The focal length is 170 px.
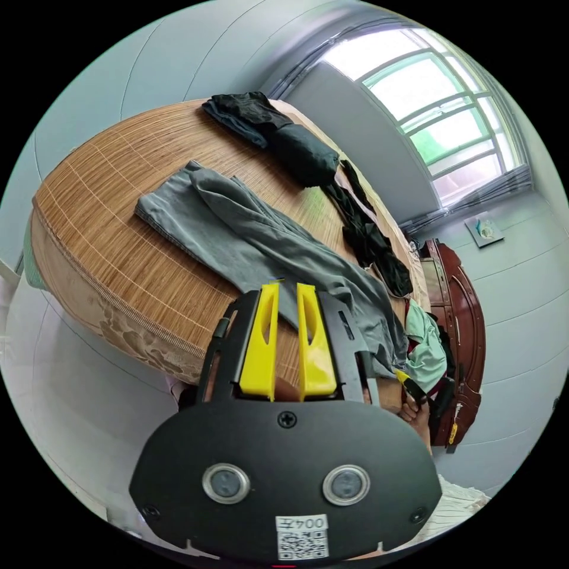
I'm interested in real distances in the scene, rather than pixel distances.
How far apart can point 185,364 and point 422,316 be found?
4.190ft

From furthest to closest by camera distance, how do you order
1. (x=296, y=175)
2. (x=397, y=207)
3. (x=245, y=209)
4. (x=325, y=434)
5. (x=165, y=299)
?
1. (x=397, y=207)
2. (x=296, y=175)
3. (x=245, y=209)
4. (x=165, y=299)
5. (x=325, y=434)

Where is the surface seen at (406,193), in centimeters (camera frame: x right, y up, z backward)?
(172.1, 138.8, -180.7)

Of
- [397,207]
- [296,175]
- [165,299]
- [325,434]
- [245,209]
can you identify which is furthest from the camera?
[397,207]

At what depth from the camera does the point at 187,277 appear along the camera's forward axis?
26.5cm

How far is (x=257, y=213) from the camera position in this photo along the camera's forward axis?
353 mm

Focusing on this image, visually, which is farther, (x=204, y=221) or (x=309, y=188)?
(x=309, y=188)

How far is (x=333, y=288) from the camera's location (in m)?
0.446

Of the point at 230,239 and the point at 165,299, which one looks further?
the point at 230,239

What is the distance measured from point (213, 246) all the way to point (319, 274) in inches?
10.44

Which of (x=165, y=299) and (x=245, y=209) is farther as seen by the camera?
(x=245, y=209)

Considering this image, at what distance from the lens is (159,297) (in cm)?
22.8

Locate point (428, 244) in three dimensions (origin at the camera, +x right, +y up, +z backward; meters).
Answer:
(2.031, 0.652, -1.843)

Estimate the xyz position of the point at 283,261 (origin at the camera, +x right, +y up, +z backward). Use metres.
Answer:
(-0.010, 0.069, -0.404)

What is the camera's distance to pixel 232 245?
335 millimetres

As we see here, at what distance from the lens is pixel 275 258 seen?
0.393 m

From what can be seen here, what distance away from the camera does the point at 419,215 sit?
197.4cm

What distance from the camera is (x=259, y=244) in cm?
37.3

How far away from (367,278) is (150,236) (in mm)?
682

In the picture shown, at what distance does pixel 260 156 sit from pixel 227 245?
40.8 centimetres

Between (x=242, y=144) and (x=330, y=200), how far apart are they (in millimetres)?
436

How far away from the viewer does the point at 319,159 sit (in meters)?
0.489

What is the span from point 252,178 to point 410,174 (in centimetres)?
245.5
